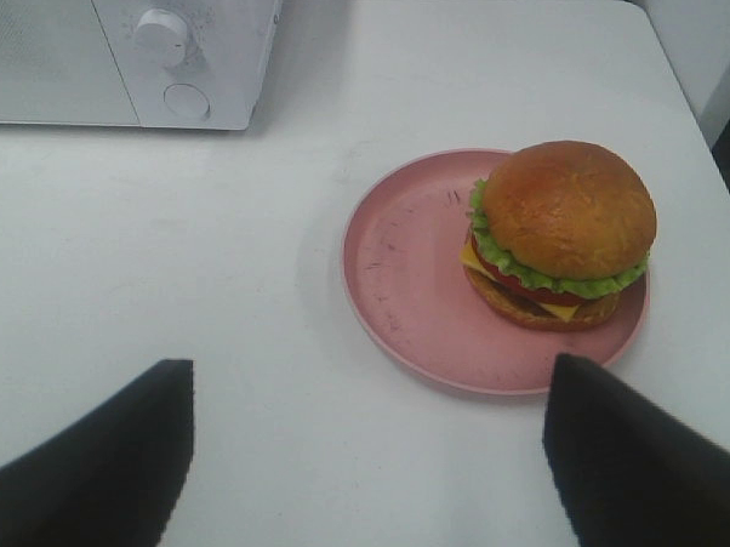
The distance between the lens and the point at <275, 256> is 46 centimeters.
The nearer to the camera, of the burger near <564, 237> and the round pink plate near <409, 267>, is the burger.
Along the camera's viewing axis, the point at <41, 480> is 8 centimeters out.
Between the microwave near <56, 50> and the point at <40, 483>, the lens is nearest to the point at <40, 483>.
